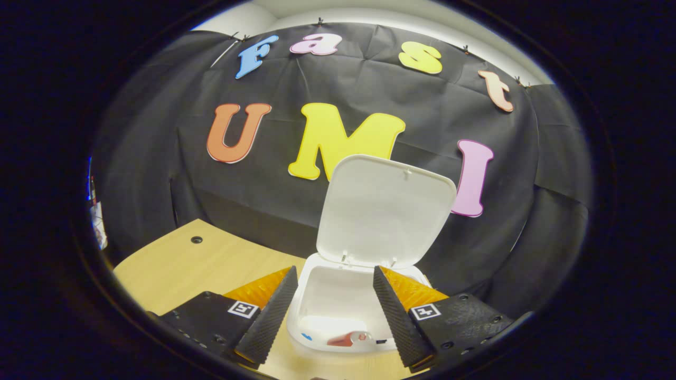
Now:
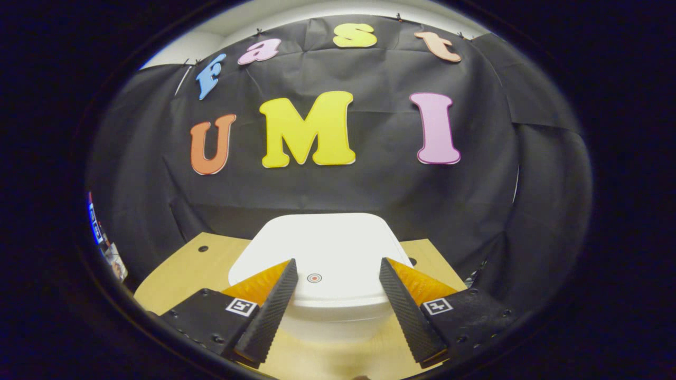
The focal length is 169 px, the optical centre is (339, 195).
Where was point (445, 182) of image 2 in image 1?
[459, 230]
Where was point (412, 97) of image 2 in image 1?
[460, 143]
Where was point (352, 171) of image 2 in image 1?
hidden
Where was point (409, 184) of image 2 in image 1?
hidden
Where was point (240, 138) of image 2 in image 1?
[270, 134]
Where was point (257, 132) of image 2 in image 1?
[291, 133]
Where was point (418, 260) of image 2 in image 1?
hidden
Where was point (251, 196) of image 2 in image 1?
[265, 200]
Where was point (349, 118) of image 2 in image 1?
[395, 149]
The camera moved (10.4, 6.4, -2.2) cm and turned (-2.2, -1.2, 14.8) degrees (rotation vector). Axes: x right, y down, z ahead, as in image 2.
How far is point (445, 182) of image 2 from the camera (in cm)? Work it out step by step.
Match in image 1: (459, 230)
Lens distortion: too large to triangulate
Estimated depth ≈ 53.4 cm
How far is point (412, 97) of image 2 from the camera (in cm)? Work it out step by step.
Match in image 1: (460, 143)
Lens distortion: too large to triangulate
Estimated depth ≈ 45.7 cm
